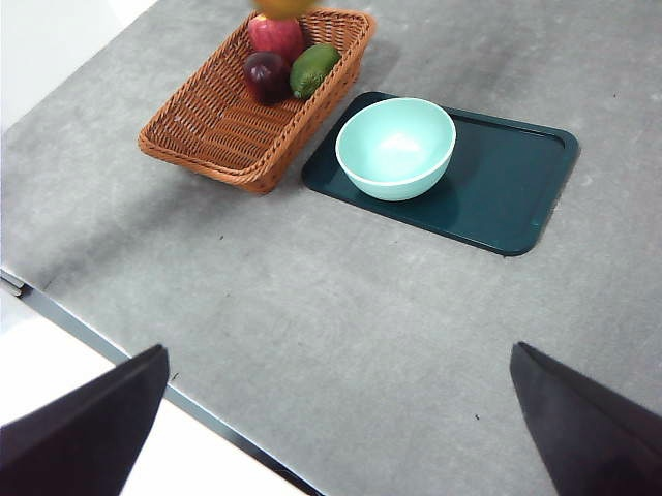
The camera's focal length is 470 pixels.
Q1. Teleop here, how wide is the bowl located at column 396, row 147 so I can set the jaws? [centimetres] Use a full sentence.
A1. The physical width of the bowl located at column 396, row 147 comes out to 11.8 cm.

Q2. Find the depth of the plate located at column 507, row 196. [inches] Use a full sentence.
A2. In this image, the depth of the plate located at column 507, row 196 is roughly 18.3 in.

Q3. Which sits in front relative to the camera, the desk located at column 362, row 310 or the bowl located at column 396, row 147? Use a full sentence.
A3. The desk located at column 362, row 310 and the bowl located at column 396, row 147 differ in depth, and the closer of them is the desk.

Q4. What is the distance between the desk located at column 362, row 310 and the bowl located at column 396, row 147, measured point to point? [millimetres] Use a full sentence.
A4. As the crow flies, the desk located at column 362, row 310 to the bowl located at column 396, row 147 is 191 mm.

